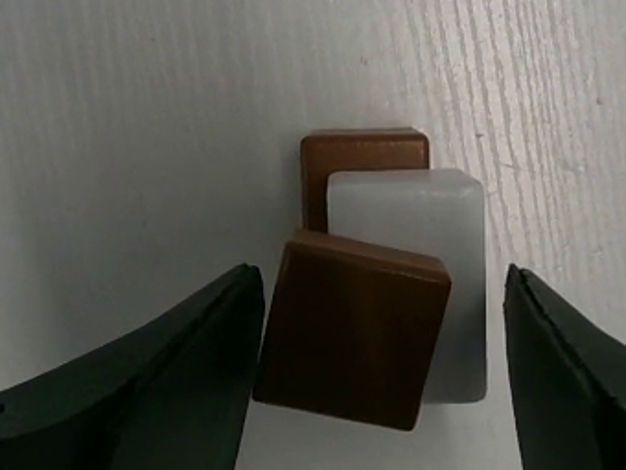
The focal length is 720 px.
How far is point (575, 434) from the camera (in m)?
0.087
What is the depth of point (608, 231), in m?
0.203
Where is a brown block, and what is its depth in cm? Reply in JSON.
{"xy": [358, 312], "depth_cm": 12.3}
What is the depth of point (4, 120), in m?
0.184
